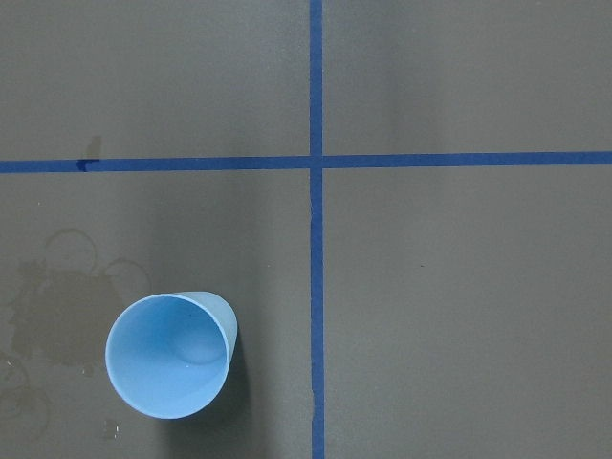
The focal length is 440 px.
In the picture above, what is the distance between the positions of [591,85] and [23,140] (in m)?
0.454

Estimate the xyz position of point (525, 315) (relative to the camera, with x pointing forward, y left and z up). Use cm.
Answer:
(34.5, -17.2, -6.8)

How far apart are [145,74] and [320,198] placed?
0.565 feet

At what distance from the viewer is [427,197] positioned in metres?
0.347

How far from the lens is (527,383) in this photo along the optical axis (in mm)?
345

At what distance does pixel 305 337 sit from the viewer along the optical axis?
35.0 cm

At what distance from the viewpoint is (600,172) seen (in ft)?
1.126

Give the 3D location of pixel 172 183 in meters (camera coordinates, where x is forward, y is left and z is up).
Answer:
(0.353, 0.107, 0.036)

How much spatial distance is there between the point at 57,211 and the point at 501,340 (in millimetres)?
368

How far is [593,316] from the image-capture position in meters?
0.343

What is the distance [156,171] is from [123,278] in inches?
3.54

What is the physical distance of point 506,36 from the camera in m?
0.345

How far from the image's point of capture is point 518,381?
0.345 metres

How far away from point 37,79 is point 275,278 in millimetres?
251

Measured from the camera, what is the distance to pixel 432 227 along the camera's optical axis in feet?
1.138

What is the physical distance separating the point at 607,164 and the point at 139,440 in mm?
432

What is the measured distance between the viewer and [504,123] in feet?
1.132

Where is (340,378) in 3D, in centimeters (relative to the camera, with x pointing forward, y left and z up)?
(34.9, -2.7, -11.9)
